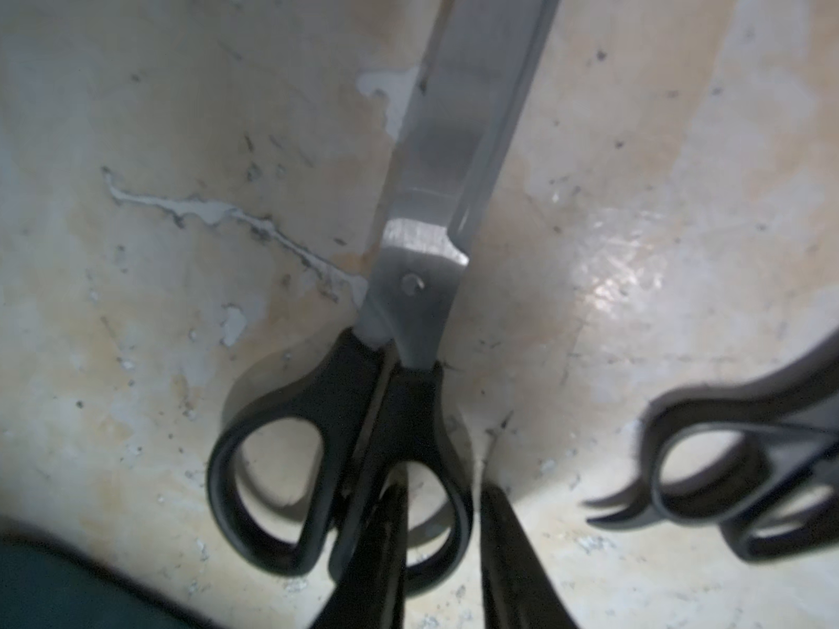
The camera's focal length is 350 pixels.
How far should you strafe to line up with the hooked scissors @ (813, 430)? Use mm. 75 to the right
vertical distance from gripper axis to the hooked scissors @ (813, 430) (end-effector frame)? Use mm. 37 up
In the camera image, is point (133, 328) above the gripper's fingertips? yes
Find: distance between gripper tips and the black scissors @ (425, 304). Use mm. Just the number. 56
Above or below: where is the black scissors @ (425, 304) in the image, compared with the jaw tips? above
